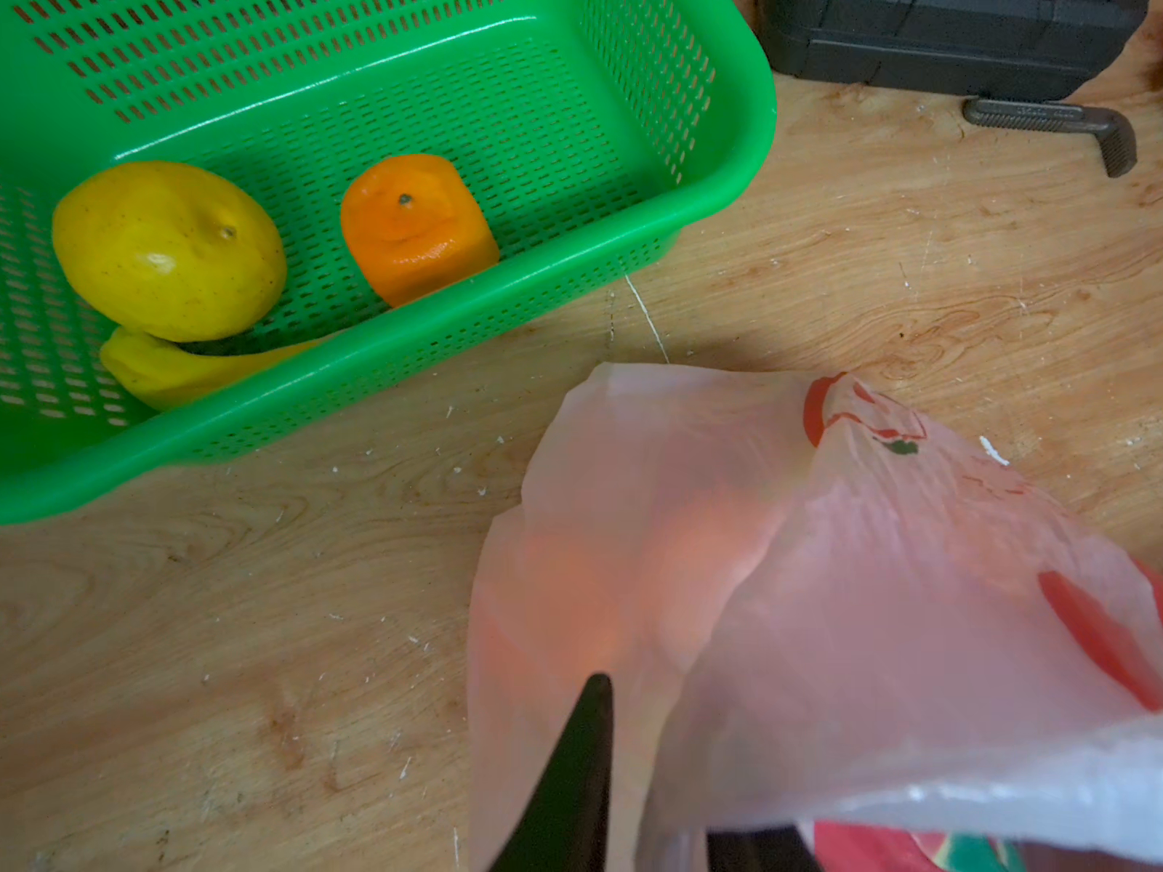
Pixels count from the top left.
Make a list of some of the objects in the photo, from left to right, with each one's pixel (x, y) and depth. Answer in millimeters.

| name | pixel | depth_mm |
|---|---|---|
| yellow banana | [164, 376] | 231 |
| yellow mango | [171, 251] | 207 |
| orange bell pepper | [411, 224] | 243 |
| black plastic case | [1036, 50] | 324 |

